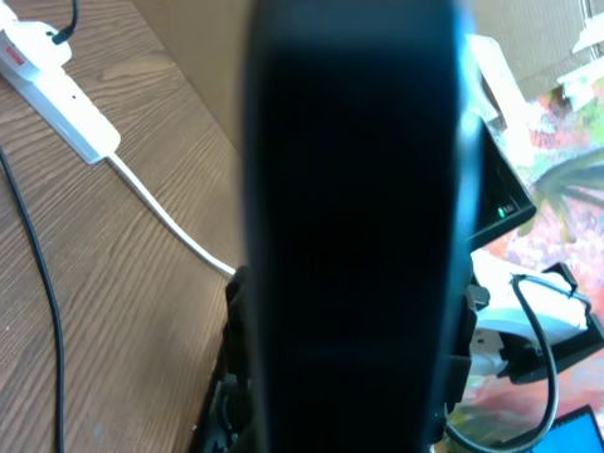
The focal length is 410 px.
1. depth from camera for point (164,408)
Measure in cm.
Approximately 45.7 centimetres.
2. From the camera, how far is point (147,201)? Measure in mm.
574 millimetres or so.
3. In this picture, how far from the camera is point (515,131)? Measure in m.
0.868 metres or so.
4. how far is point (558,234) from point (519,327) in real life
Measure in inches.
It's about 31.0 inches.
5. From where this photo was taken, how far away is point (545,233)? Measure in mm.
1007 millimetres, roughly.
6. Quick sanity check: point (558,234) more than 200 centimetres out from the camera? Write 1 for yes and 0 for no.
0
